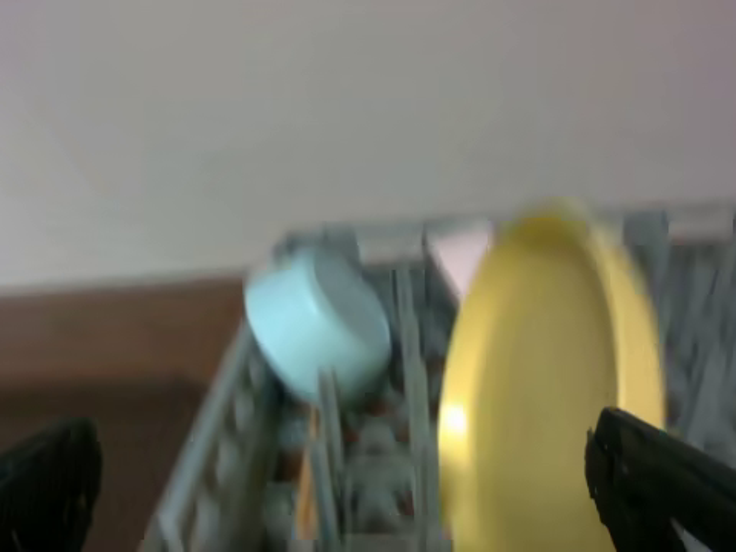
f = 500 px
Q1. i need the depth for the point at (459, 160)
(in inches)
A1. About 22.8 in.

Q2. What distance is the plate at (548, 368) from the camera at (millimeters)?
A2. About 238 mm.

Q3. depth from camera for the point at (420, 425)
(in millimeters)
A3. About 294 mm.

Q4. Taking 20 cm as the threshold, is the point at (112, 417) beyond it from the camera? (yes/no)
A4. Yes.

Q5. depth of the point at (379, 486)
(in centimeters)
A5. About 30.6 cm.

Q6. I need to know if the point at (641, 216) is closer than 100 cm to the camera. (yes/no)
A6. Yes.

